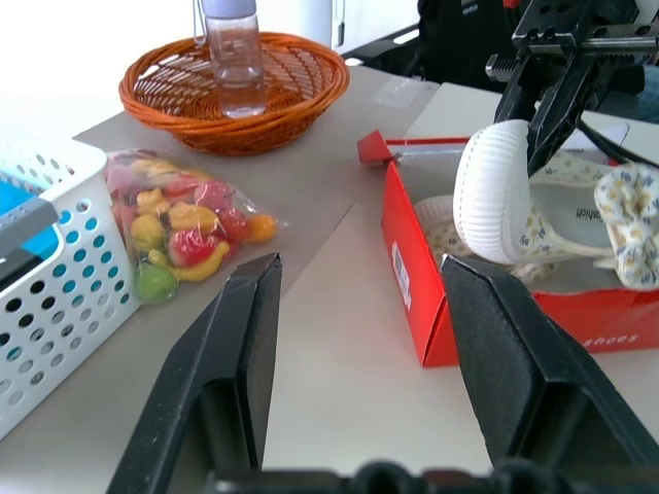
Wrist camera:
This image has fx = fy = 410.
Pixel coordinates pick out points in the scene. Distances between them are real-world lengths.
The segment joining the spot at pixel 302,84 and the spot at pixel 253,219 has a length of 23.5 cm.
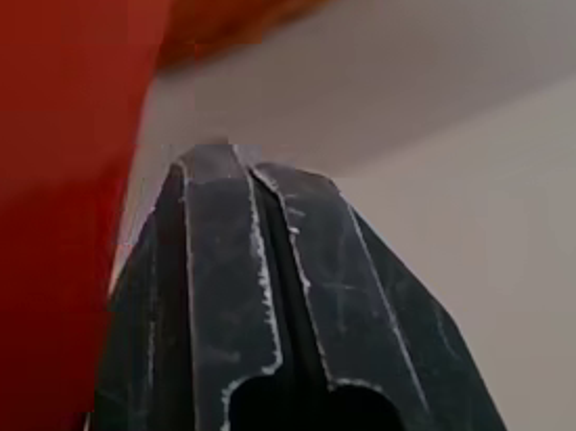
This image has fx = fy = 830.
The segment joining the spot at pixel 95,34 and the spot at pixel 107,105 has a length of 0.6 cm.
